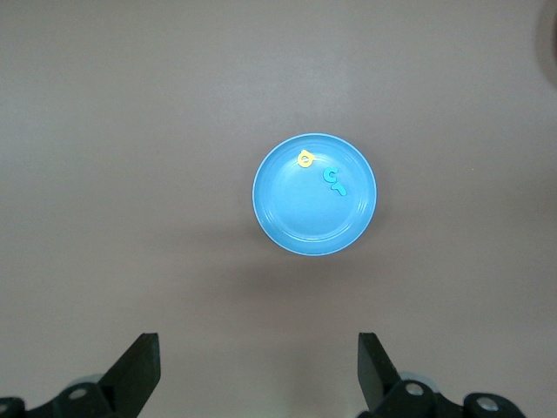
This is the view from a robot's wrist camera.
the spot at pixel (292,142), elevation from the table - 1.7 cm
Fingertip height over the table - 41.1 cm
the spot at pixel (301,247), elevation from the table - 1.9 cm
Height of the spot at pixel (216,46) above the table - 0.0 cm
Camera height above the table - 56.1 cm
